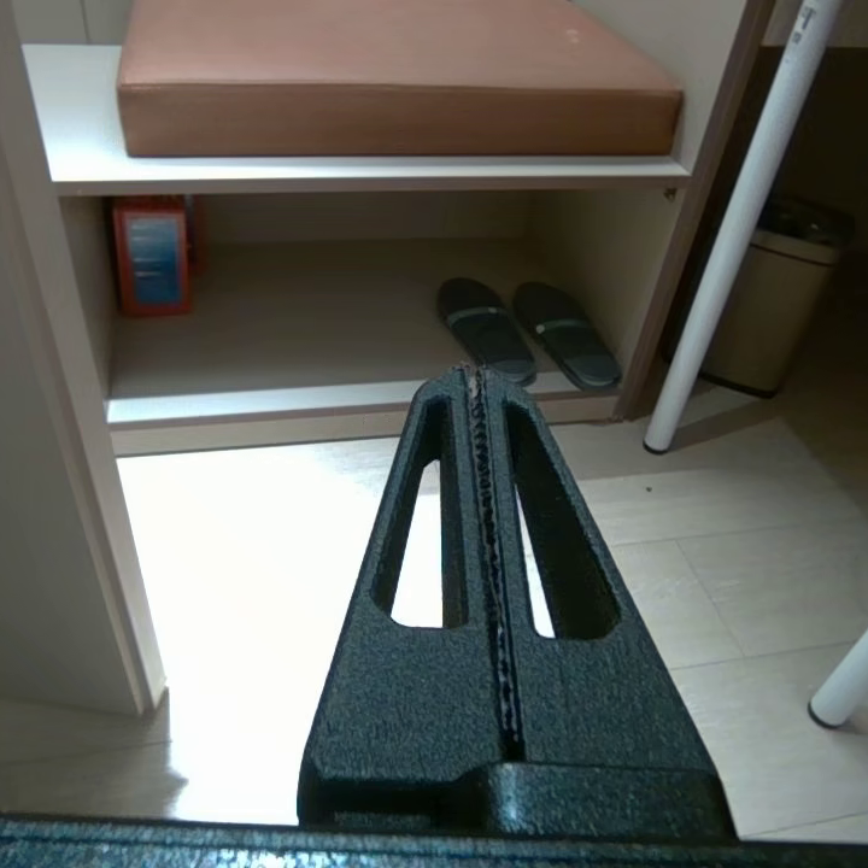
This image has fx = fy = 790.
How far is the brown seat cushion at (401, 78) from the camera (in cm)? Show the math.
Real size ≈ 68.4 cm
Endpoints: (117, 78), (673, 78)
Apparent size = 673 - 117 = 556 px
Depth = focal length · real size / apparent size = 790 · 68.4 / 556 = 97.2 cm
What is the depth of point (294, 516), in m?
1.075
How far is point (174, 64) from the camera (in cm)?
88.8
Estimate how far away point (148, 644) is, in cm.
79.6
